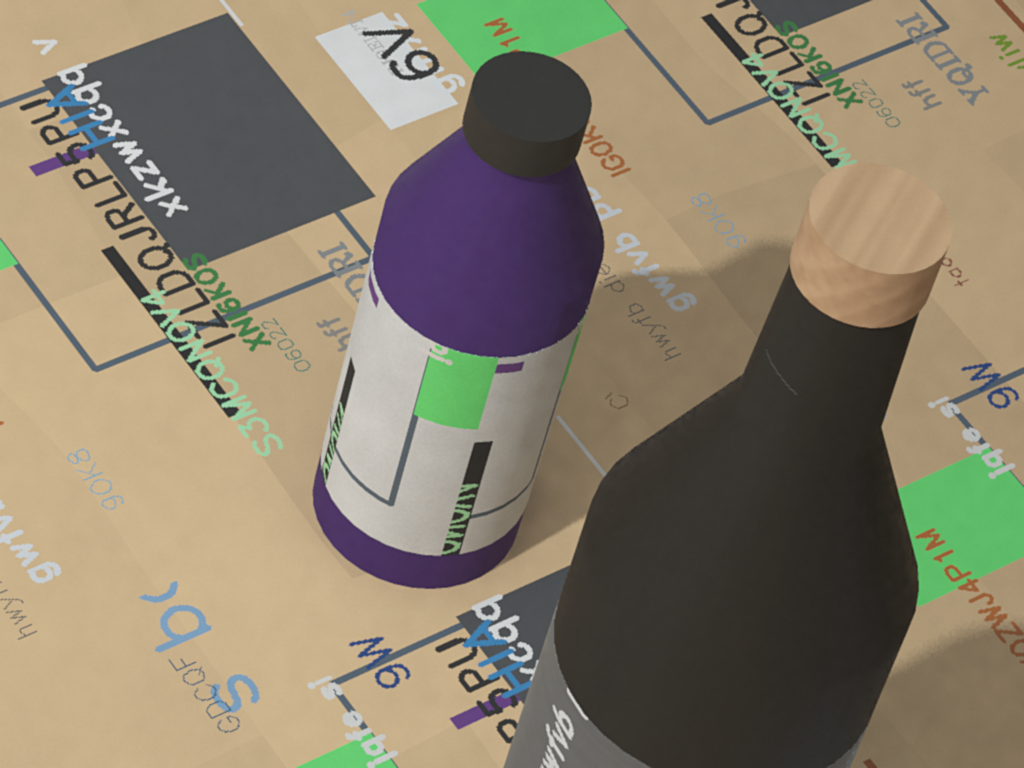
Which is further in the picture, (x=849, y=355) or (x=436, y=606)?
(x=436, y=606)

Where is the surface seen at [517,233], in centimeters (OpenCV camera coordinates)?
(0.1, -3.7, 116.7)

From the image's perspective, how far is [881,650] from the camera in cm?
103.6

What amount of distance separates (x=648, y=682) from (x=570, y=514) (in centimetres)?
25.7

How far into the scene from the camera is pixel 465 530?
4.086 feet

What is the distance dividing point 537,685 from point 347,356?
17.2 cm

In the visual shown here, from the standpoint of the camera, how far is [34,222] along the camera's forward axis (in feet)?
4.33

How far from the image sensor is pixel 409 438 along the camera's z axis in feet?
4.00

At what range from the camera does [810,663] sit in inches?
40.33

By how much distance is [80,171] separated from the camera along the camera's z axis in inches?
52.51

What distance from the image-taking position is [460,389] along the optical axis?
1.20 meters

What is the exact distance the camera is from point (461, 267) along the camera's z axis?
1.17 meters

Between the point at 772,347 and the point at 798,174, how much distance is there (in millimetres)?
405

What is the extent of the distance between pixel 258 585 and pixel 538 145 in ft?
0.56

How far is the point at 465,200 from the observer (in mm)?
1167

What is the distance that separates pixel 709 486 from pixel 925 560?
30.1 cm

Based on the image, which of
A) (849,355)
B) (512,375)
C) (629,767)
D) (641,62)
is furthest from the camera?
(641,62)

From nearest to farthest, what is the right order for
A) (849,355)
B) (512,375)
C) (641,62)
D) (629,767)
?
(849,355) → (629,767) → (512,375) → (641,62)

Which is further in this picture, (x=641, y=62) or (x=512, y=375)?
(x=641, y=62)

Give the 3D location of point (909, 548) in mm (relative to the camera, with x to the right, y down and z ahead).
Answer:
(88, 36, 1043)

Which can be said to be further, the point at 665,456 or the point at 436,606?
the point at 436,606

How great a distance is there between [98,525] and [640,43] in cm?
25.4

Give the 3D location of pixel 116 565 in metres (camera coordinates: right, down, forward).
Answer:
(-0.104, 0.048, 1.249)
